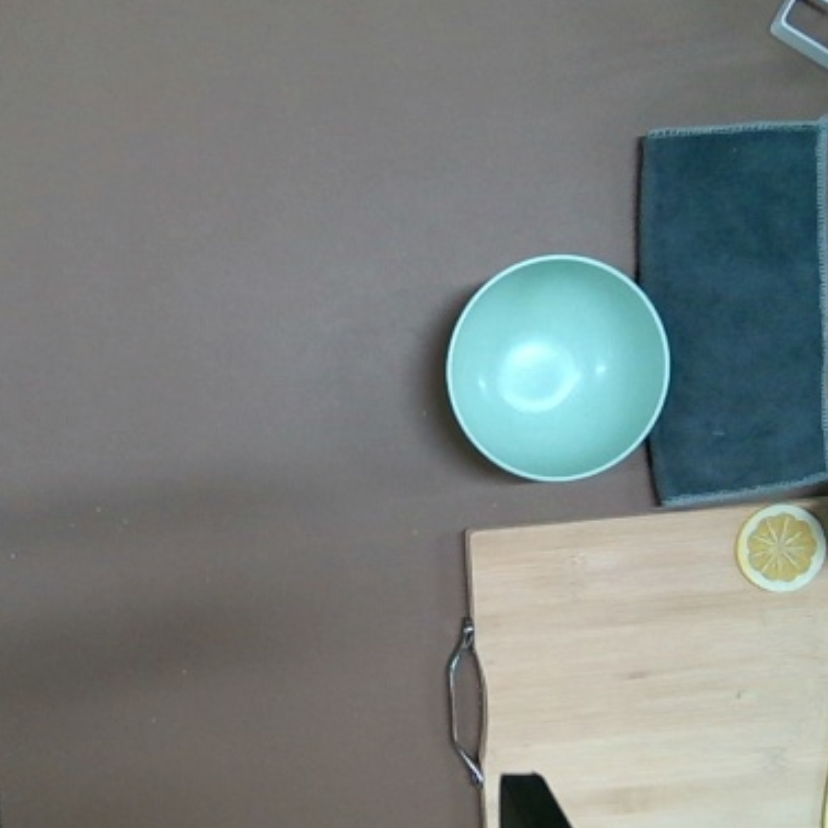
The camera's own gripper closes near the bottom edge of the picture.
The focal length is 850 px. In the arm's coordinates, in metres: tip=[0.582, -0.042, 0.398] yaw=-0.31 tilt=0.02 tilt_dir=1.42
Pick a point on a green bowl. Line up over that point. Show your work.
Green bowl: at (558, 350)
Going straight down, the gripper lands at: (288, 515)
Gap right in the picture ≈ 0.173 m
Gap up in the picture ≈ 0.105 m
Picture right, in the arm's axes = (cos(yaw), sin(yaw)) = (cos(-0.31), sin(-0.31)) = (0.952, -0.305)
Picture up, in the arm's axes = (-sin(yaw), cos(yaw)) = (0.305, 0.952)
Move = gap right * picture right + gap up * picture up = 0.173 * (0.952, -0.305) + 0.105 * (0.305, 0.952) = (0.197, 0.047) m
Target = tip + move = (0.582, -0.042) + (0.197, 0.047) = (0.779, 0.005) m
Length of the move = sqrt(0.197^2 + 0.047^2) = 0.203 m
Already lined up (within 0.02 m)? 0.203 >= 0.02, so no
